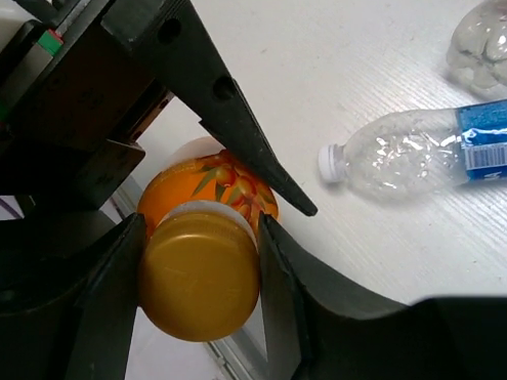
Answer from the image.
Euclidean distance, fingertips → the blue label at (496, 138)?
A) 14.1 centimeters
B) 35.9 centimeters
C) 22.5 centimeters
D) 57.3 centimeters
C

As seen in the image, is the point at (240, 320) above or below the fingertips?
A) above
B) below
B

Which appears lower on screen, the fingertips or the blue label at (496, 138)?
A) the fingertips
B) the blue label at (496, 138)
A

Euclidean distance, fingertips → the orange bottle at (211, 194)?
1.1 centimeters

